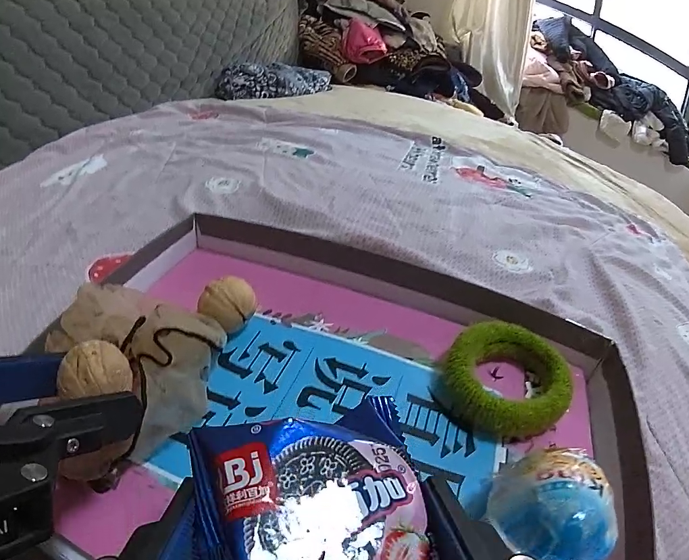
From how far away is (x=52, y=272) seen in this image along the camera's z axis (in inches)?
10.18

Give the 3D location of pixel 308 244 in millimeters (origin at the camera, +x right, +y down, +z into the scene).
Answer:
(-24, -24, 276)

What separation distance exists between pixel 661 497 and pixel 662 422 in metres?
0.066

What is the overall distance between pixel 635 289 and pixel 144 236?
46.7cm

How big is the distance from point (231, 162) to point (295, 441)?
1.322 feet

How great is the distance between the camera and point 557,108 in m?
2.103

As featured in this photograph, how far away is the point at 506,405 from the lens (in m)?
0.185

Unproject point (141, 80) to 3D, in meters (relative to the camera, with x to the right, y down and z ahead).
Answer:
(-0.426, -0.472, 0.770)

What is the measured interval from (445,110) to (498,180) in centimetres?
81.1

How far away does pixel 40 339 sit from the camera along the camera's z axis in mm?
170

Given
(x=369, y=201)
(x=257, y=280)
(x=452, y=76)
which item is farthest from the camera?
(x=452, y=76)

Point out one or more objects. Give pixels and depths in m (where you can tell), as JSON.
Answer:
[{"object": "blue cookie packet", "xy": [320, 533], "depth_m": 0.081}, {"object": "fuzzy green ring", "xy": [505, 381]}, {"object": "round blue-wrapped snack", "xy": [552, 510], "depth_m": 0.107}, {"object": "grey quilted headboard", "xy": [50, 40]}]

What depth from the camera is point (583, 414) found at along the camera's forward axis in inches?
8.19

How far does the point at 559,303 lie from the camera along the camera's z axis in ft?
0.970

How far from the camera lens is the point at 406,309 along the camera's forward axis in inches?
10.46

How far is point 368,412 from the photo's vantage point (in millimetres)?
124

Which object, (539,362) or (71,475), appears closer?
(71,475)

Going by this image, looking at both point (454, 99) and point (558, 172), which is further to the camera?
point (454, 99)
